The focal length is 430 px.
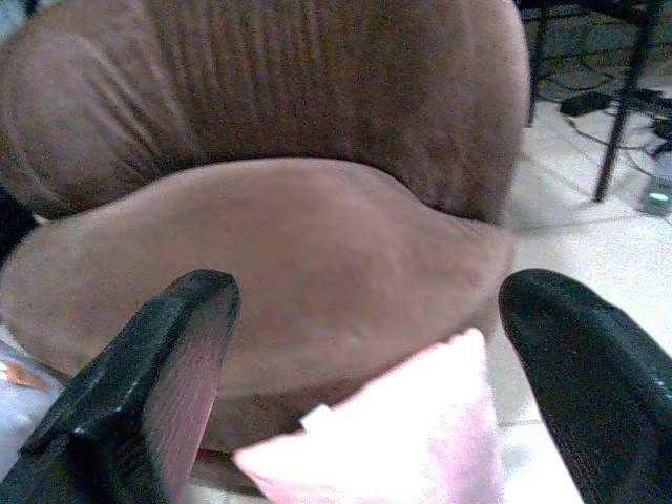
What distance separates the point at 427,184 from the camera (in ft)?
2.17

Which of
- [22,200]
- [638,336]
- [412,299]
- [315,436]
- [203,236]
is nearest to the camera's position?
[638,336]

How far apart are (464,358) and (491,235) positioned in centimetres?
22.9

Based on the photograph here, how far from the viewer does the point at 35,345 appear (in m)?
0.56

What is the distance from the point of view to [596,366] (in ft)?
0.23

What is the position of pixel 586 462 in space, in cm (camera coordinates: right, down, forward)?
(4.3, 3.6, 7.4)

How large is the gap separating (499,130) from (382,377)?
350mm

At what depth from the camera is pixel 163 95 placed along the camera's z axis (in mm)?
799

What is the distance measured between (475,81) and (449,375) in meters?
0.37

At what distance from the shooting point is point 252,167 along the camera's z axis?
2.706ft

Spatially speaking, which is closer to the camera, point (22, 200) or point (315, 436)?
point (315, 436)

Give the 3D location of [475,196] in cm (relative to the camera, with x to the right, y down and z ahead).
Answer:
(19.9, -8.2, 62.0)

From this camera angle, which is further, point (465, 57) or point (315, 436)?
point (465, 57)

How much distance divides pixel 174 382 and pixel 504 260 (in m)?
0.60

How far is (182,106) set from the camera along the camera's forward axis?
0.81 metres

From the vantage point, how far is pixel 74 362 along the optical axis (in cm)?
53.0

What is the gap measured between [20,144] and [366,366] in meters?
0.66

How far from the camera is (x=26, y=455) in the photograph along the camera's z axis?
5.7cm

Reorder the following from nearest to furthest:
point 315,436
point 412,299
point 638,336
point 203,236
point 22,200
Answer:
1. point 638,336
2. point 315,436
3. point 412,299
4. point 203,236
5. point 22,200

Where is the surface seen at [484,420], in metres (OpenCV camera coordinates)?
(0.160, 0.182, 0.467)

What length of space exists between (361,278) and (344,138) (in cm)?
38.3

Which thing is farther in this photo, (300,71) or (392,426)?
(300,71)

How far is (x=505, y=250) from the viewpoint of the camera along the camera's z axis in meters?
0.62
